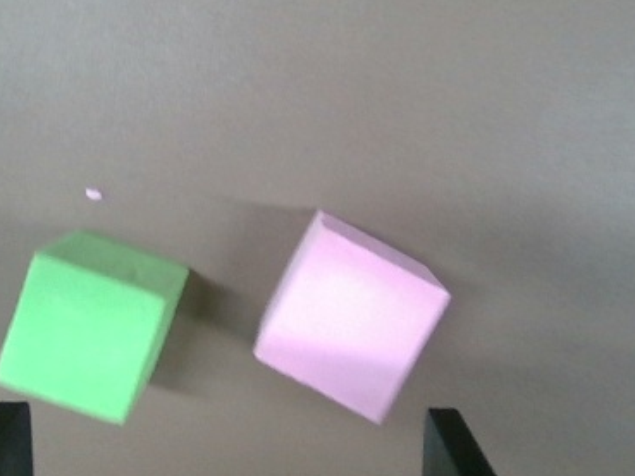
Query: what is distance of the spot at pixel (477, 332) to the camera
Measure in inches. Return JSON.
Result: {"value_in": 13.3}
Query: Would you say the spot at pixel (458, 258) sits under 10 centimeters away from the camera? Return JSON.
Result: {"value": false}
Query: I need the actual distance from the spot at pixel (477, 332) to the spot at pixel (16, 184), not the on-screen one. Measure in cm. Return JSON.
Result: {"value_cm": 24.0}
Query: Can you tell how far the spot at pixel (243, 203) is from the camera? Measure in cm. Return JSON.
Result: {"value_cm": 32.6}
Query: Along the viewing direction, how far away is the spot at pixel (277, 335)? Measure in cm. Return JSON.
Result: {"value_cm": 27.5}
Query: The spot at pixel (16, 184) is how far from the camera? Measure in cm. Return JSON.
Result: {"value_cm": 32.2}
